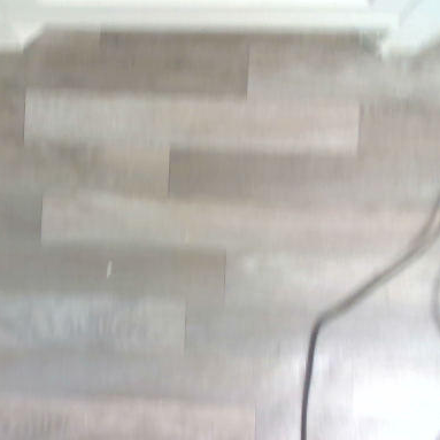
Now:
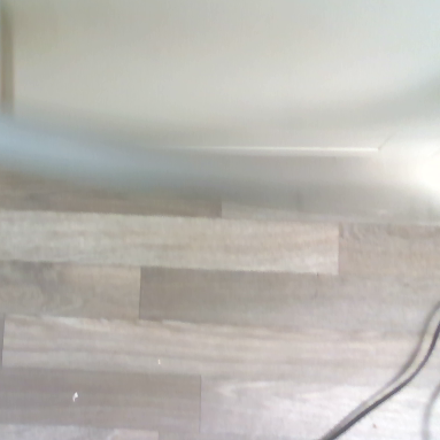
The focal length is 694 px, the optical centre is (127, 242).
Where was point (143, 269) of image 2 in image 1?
[171, 149]
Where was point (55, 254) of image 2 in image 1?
[89, 137]
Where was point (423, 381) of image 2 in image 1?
[434, 252]
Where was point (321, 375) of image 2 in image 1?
[338, 247]
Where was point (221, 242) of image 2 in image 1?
[246, 125]
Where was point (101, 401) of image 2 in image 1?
[133, 273]
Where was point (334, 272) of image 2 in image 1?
[354, 151]
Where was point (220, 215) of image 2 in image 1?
[245, 99]
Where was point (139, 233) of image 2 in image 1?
[168, 117]
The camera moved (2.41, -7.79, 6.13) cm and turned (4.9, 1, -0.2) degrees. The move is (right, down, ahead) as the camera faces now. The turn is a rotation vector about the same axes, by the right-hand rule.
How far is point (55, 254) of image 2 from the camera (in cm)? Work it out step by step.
In image 1: (89, 137)
Lens distortion: small
Without the rotation = (89, 137) rotated by (-4.9, -1, 0.2) degrees = (77, 197)
Shift in y = 197 − 254 = -57 px
Pixels from centre = 197 − 242 = -45 px
Depth = (focal length × move down − pixels from centre × move ahead) / shift = (694 × (-7.79) − (-45) × 6.13) / (-57) = (-5406.26 − (-275.85)) / (-57) = -5130.41 / (-57) = 90.0 cm
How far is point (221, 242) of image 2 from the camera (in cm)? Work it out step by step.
In image 1: (246, 125)
Lens distortion: small
Without the rotation = (246, 125) rotated by (-4.9, -1, 0.2) degrees = (233, 186)
Shift in y = 186 − 242 = -56 px
Pixels from centre = 186 − 242 = -56 px
Depth = (focal length × move down − pixels from centre × move ahead) / shift = (694 × (-7.79) − (-56) × 6.13) / (-56) = (-5406.26 − (-343.28)) / (-56) = -5062.98 / (-56) = 90.4 cm
